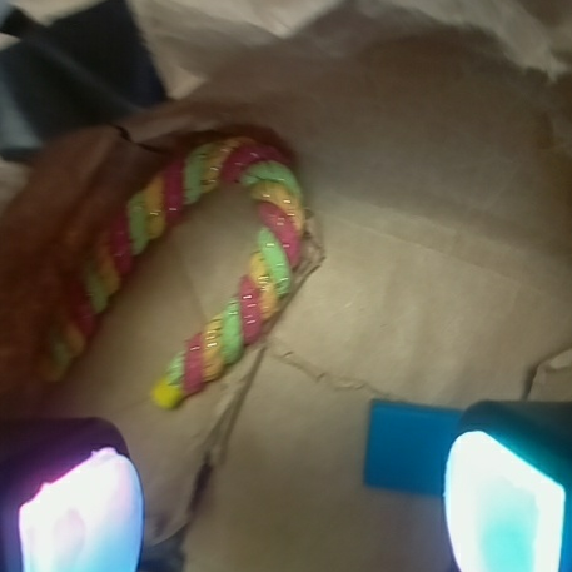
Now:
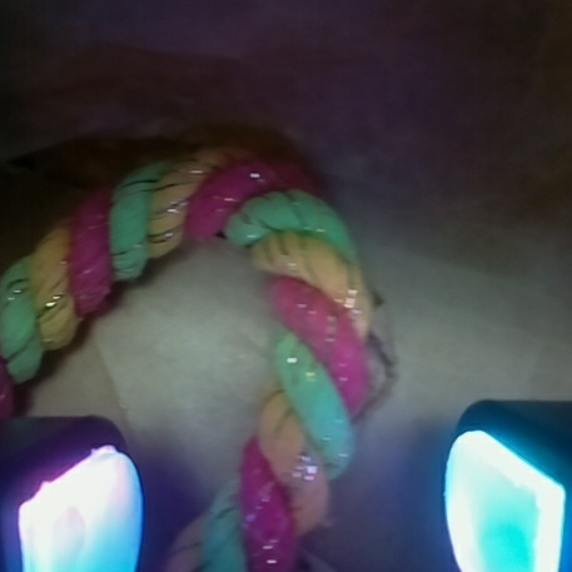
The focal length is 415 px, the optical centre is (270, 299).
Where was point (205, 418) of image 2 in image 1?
[227, 275]
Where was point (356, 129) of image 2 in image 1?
[305, 129]
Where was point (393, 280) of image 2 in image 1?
[327, 208]
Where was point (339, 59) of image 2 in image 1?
[292, 99]
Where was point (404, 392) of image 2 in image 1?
[327, 265]
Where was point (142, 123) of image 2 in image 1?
[199, 123]
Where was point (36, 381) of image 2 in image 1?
[142, 255]
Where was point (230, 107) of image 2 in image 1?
[243, 117]
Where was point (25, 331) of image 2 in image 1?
[142, 226]
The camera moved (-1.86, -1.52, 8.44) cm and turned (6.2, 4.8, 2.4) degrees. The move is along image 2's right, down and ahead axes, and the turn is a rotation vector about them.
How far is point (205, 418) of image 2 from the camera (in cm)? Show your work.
Match in image 1: (227, 275)
Lens distortion: small
Corrected for the turn = (227, 275) rotated by (-6.2, -4.8, -2.4) degrees = (191, 323)
Disparity in y = 323 − 418 = -95 px
Pixels from centre = 323 − 299 = 24 px
Depth = (focal length × move down − pixels from centre × move ahead) / disparity = (415 × (-1.52) − 24 × 8.44) / (-95) = (-630.8 − 202.56) / (-95) = -833.36 / (-95) = 8.8 cm
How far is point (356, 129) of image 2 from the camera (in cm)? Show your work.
Match in image 1: (305, 129)
Lens distortion: small
Corrected for the turn = (305, 129) rotated by (-6.2, -4.8, -2.4) degrees = (264, 179)
Disparity in x = 264 − 356 = -92 px
Pixels from centre = 264 − 270 = -6 px
Depth = (focal length × move right − pixels from centre × move ahead) / disparity = (415 × (-1.86) − (-6) × 8.44) / (-92) = (-771.9 − (-50.64)) / (-92) = -721.26 / (-92) = 7.8 cm
